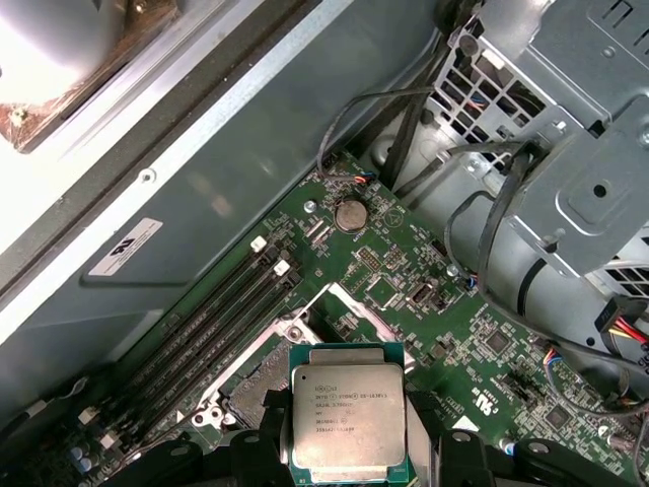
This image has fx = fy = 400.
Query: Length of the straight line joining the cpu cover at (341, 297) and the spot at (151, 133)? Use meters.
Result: around 0.168 m
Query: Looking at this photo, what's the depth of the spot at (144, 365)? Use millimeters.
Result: around 258 mm
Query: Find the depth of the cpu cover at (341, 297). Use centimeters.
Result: around 25.8 cm
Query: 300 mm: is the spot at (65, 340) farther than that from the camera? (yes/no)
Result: no
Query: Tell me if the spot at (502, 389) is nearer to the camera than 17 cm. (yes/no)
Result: no
